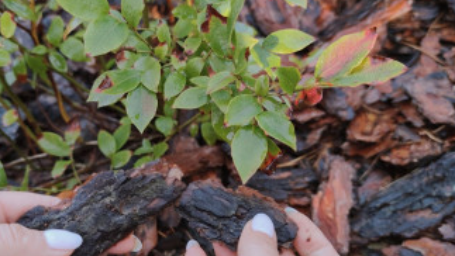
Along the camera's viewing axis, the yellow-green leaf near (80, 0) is 29 cm out.
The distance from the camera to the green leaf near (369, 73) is 29 cm.
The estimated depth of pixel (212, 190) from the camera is 36 cm.
